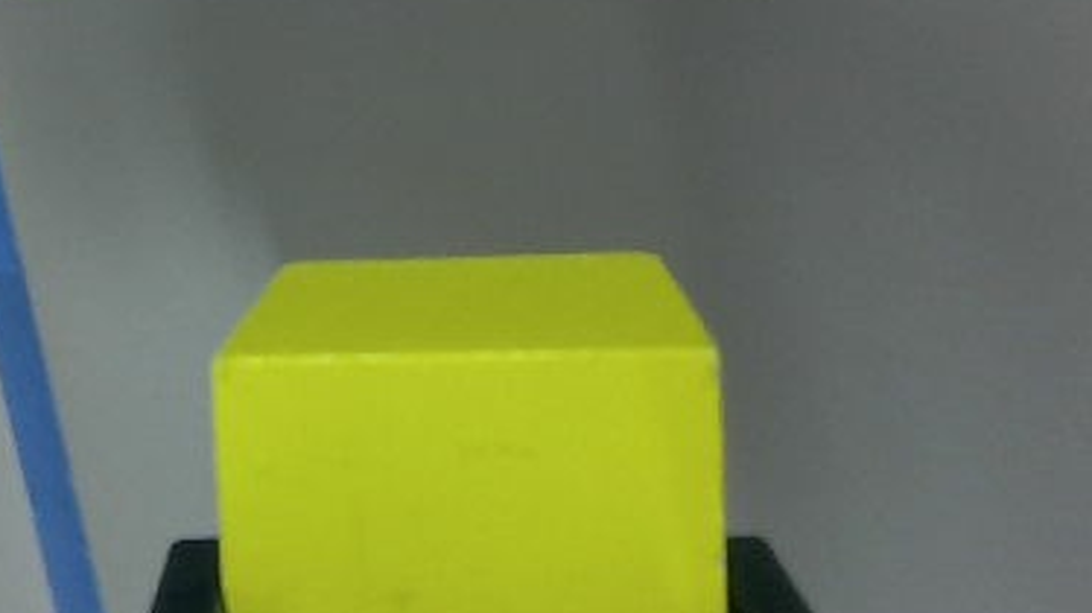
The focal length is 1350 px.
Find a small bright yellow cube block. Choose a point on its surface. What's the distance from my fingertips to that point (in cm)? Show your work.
Where the fingertips would meet: pixel (466, 610), depth ≈ 16.0 cm
Small bright yellow cube block: pixel (474, 448), depth ≈ 13.1 cm
Ahead = object depth − fingertip depth = 13.1 − 16.0 = -2.9 cm
Right of the fingertips ≈ -0.2 cm
Down from the fingertips ≈ -2.6 cm
Total distance = √(ahead² + right² + down²) = √((-2.9)² + (-0.2)² + (-2.6)²) = 3.9 cm
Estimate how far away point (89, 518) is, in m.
0.265
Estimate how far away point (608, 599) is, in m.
0.131
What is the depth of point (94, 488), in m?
0.264
